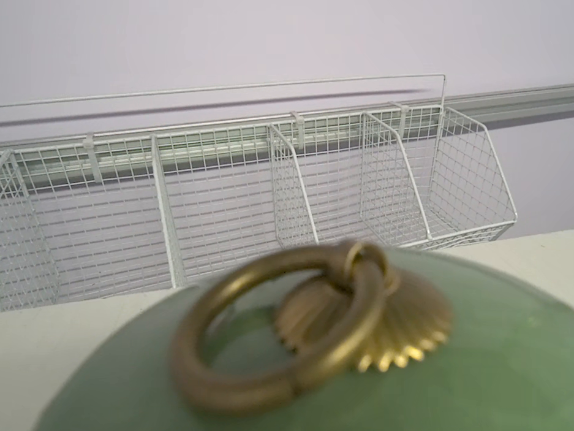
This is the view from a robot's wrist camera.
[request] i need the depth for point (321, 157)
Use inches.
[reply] 19.2 inches.
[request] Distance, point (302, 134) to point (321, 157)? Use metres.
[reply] 0.040 metres.
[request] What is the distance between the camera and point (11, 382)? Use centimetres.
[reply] 19.3 centimetres.
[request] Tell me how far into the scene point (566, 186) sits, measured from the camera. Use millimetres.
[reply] 609 millimetres.
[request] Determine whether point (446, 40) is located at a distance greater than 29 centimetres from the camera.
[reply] Yes.
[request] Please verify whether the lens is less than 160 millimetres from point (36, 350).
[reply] No.
